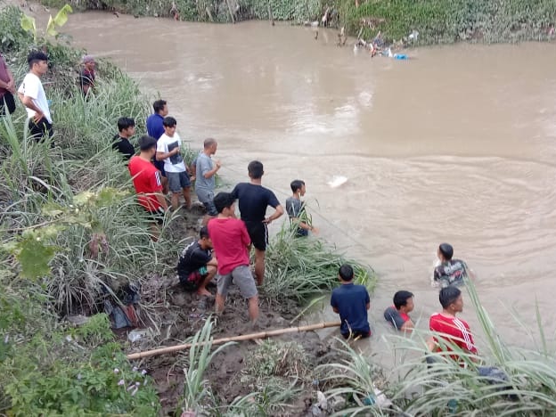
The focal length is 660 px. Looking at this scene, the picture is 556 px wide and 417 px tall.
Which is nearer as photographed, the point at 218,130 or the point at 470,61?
the point at 218,130

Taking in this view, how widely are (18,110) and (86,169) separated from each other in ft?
5.06

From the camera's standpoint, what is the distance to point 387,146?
9950mm

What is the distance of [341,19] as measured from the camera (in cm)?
1653

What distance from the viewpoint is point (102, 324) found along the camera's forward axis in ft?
14.8

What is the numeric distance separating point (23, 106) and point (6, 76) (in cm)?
39

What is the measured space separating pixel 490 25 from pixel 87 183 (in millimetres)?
11557

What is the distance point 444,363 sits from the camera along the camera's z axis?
369 cm

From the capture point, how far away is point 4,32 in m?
11.1

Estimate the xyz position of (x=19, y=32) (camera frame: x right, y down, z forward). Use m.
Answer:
(-4.28, -2.93, 11.38)

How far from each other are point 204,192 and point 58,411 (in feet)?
14.1

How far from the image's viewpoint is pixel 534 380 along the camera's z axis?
138 inches

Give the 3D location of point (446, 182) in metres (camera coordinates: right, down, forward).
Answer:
(2.24, -0.35, 8.61)

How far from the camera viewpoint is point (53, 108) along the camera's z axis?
8.35 m

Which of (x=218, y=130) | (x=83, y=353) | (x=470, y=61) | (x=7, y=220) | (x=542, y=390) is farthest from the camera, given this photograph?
(x=470, y=61)

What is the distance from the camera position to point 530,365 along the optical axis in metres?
3.42

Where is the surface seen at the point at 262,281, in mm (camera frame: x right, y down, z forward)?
(-144, 693, 6335)

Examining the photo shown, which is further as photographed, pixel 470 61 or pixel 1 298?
pixel 470 61

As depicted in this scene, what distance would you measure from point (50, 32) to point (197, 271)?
583 centimetres

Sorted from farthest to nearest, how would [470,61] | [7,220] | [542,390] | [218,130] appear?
1. [470,61]
2. [218,130]
3. [7,220]
4. [542,390]

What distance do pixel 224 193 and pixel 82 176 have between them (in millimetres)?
2180

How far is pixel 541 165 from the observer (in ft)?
28.9

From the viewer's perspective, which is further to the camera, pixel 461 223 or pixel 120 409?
pixel 461 223
